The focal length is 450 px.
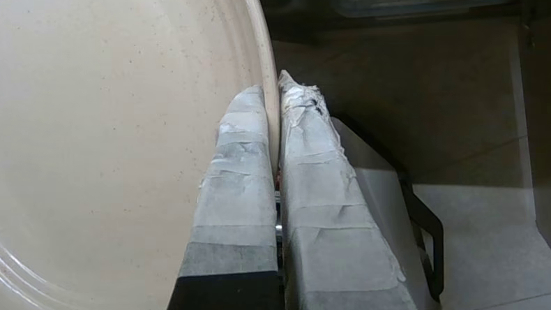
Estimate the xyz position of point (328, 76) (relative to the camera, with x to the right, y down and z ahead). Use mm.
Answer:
(116, -178, 1013)

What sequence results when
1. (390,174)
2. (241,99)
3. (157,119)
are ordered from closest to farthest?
(241,99) < (157,119) < (390,174)

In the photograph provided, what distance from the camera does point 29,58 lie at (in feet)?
0.560

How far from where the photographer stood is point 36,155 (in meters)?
0.181

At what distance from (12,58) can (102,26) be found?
4.7cm

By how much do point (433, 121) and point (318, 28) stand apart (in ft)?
1.016

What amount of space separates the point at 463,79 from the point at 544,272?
41.7 cm

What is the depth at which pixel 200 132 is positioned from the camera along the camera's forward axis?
0.155 metres

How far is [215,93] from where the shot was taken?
148mm

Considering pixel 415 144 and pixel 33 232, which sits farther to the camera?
pixel 415 144

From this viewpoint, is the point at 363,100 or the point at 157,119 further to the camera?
the point at 363,100

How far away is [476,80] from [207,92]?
2.869 ft

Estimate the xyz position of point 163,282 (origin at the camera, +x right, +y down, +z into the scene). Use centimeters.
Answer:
(-4.3, 4.8, 16.9)

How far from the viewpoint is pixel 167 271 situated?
169mm

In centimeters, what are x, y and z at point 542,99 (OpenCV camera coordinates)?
(41.3, -8.8, 73.0)

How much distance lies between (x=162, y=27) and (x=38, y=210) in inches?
3.88

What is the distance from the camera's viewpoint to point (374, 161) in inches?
31.50

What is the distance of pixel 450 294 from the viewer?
103.9 cm

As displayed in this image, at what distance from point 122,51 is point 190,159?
4.7cm

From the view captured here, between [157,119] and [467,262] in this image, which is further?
[467,262]

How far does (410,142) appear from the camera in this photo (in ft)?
3.243

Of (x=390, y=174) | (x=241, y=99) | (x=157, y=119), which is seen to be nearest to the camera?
(x=241, y=99)

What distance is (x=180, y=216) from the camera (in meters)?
0.164
